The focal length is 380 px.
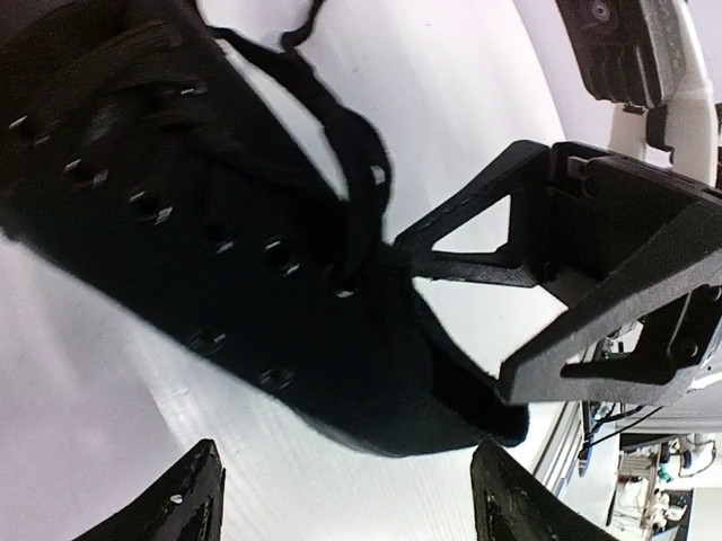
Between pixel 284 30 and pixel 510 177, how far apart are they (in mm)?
127

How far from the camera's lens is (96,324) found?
0.327 feet

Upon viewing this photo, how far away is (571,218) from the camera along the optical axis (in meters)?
0.144

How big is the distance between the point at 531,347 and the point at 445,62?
0.264m

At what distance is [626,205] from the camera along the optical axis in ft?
0.376

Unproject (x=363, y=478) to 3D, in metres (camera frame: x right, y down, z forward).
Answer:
(0.006, 0.105, 0.167)

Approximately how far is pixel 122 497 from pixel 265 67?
7.03 inches

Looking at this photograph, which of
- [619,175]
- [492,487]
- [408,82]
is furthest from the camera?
[408,82]

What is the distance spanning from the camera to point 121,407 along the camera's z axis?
0.332ft

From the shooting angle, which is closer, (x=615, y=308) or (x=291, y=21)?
(x=615, y=308)

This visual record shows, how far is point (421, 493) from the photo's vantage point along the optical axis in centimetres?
19.7

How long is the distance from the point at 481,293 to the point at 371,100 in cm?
15.0

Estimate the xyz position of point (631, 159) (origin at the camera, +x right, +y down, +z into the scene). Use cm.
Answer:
(11.5, -4.3, 12.6)

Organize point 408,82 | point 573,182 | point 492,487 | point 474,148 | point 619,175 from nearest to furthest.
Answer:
point 492,487 → point 619,175 → point 573,182 → point 408,82 → point 474,148

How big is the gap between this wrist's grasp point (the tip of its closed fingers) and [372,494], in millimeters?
101

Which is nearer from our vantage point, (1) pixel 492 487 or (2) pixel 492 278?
(1) pixel 492 487

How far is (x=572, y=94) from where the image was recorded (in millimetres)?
516

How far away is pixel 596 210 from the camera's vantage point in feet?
0.426

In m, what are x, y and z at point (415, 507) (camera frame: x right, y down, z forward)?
(0.038, 0.143, 0.192)

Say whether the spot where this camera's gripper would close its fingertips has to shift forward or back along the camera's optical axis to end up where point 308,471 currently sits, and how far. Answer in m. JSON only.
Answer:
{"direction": "forward", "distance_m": 0.053}

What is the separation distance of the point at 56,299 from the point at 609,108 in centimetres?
69.1

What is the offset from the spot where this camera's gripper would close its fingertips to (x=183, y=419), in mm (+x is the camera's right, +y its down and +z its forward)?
(-58, 1, 21)

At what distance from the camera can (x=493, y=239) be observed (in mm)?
287

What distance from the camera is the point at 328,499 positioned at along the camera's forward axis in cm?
15.2

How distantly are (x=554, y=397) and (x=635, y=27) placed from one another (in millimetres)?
113

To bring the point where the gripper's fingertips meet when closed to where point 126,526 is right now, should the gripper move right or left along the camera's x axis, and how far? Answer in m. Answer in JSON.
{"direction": "left", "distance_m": 0.041}

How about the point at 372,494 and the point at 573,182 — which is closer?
the point at 573,182
